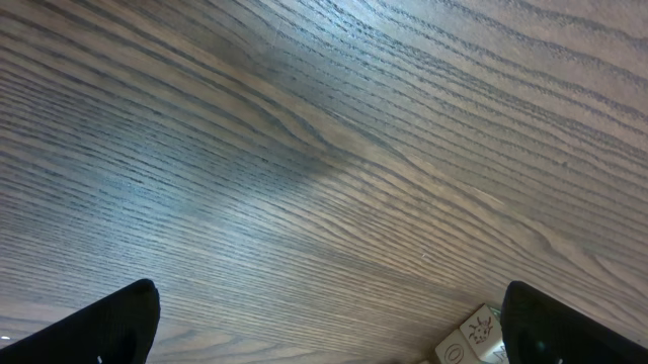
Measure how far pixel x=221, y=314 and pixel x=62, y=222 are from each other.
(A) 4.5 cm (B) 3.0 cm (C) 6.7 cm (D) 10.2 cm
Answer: (D) 10.2 cm
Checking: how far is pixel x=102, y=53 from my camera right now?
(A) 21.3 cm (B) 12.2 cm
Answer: (B) 12.2 cm
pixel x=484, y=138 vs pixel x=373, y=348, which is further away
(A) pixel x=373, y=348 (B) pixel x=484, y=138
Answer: (A) pixel x=373, y=348
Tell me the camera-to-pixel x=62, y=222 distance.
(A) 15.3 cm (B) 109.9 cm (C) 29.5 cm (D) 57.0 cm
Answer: (A) 15.3 cm
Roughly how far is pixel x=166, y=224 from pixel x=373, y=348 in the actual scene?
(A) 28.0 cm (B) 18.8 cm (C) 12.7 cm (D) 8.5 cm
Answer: (B) 18.8 cm
